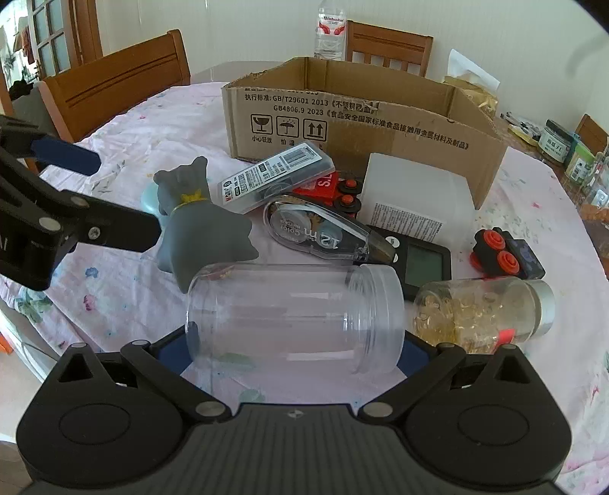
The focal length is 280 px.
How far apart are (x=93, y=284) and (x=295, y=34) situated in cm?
140.0

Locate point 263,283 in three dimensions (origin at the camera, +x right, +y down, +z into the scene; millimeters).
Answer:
(-12, 9, 109)

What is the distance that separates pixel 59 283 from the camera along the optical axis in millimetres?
161

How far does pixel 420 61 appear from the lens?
926mm

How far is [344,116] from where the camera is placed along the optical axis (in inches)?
7.96

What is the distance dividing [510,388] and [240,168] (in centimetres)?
26.0

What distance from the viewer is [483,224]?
0.717ft

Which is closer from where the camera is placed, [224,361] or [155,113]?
[224,361]

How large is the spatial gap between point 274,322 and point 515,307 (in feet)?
0.421

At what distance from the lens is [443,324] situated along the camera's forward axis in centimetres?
12.5

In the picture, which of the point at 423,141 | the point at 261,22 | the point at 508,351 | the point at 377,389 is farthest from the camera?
the point at 261,22

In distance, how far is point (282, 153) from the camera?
22.1cm

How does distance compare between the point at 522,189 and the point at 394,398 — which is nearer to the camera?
the point at 394,398

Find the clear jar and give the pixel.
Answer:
(295, 314)

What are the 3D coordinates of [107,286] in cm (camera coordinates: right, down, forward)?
(-13.2, 1.8, 16.6)

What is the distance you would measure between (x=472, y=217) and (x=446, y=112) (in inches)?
11.96

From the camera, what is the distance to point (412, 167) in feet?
0.646

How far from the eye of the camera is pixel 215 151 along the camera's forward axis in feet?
0.901
